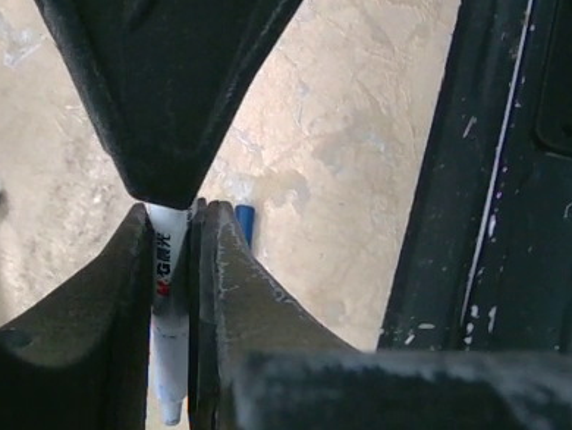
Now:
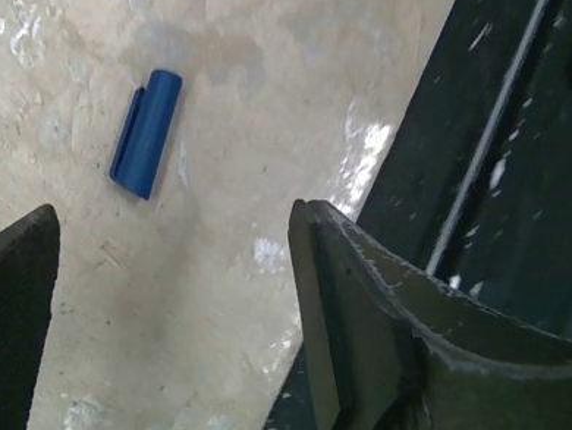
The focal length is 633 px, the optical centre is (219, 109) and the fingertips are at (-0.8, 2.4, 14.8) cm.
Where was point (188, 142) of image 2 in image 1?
[268, 247]
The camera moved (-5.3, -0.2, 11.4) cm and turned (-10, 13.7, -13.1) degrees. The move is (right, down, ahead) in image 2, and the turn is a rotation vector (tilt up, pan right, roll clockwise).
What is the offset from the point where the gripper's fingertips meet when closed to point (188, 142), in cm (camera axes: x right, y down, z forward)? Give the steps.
Match in image 1: (268, 247)
Lens distortion: small
Without the rotation = (268, 247) rotated by (10, -13.7, 13.1) degrees = (97, 126)
Shift in x = 97 − 188 = -91 px
Pixels from centre = 97 − 219 = -122 px
Depth = (focal length × move right − pixels from centre × move ahead) ÷ shift = (633 × (-5.3) − (-122) × 11.4) ÷ (-91) = (-3354.9 − (-1390.8)) ÷ (-91) = -1964.1 ÷ (-91) = 21.6 cm
Right of the camera = (x − centre x) × depth ÷ focal length = (188 − 219) × 21.6 ÷ 633 = -1.1 cm
Down from the camera = (y − centre y) × depth ÷ focal length = (142 − 109) × 21.6 ÷ 633 = 1.1 cm
Offset = (right, down, depth) − fingertips = (-1.1, 1.1, 21.6) − (-0.8, 2.4, 14.8) = (-0.3, -1.3, 6.8) cm
If I closed now, would that point be between the fingertips? no
